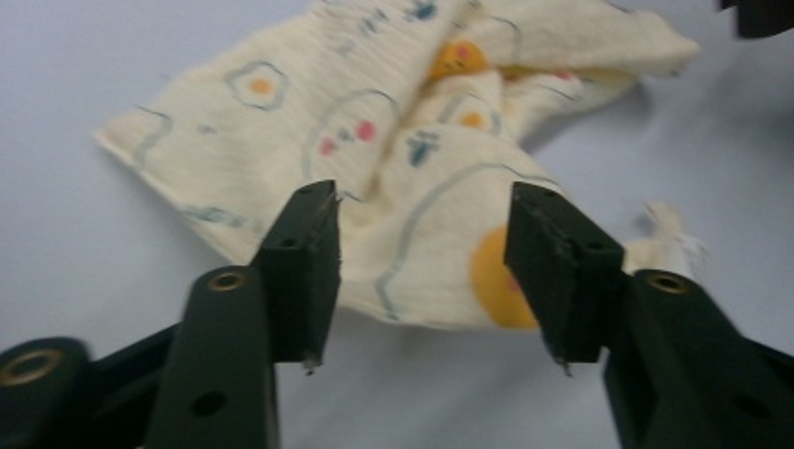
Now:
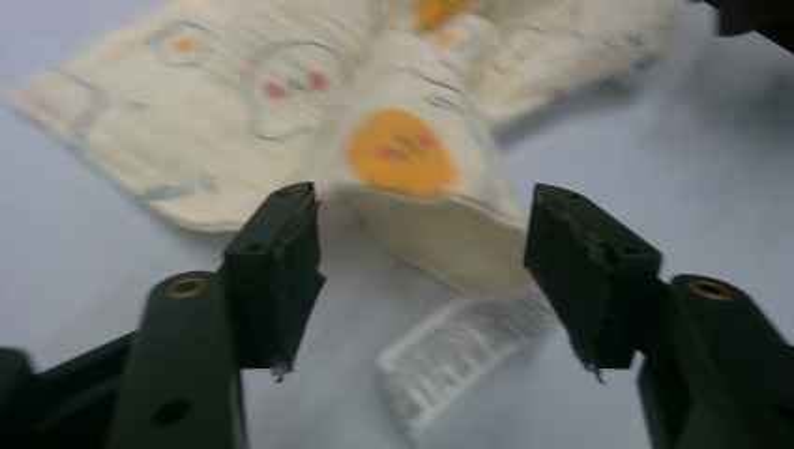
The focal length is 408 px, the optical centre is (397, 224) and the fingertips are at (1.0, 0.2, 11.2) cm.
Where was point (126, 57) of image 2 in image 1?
[200, 91]
